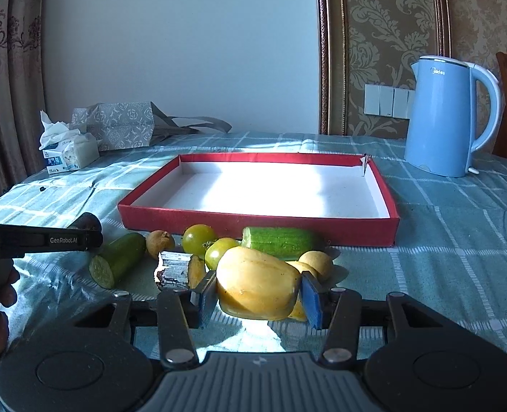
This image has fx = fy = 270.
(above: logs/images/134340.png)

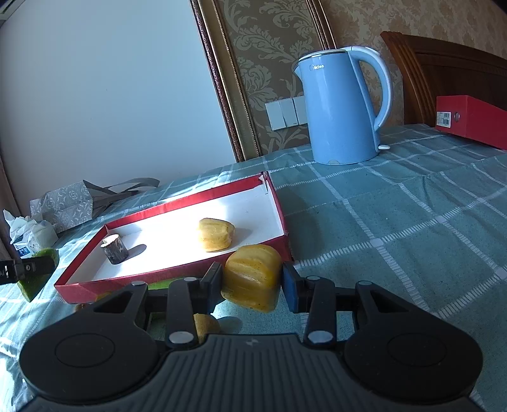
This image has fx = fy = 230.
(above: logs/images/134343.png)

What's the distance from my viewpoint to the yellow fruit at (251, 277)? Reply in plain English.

Roughly 127 mm from the viewpoint.

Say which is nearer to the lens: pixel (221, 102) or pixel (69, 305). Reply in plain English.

Pixel (69, 305) is nearer.

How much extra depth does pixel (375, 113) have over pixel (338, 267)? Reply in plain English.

Approximately 207 mm.

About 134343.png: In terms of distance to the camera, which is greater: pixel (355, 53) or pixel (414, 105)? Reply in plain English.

Probably pixel (414, 105).

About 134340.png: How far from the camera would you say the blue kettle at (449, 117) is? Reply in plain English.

Depth: 391 mm.

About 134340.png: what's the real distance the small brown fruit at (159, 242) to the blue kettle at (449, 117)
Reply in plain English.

Looks like 524 mm.

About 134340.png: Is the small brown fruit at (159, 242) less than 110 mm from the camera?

no

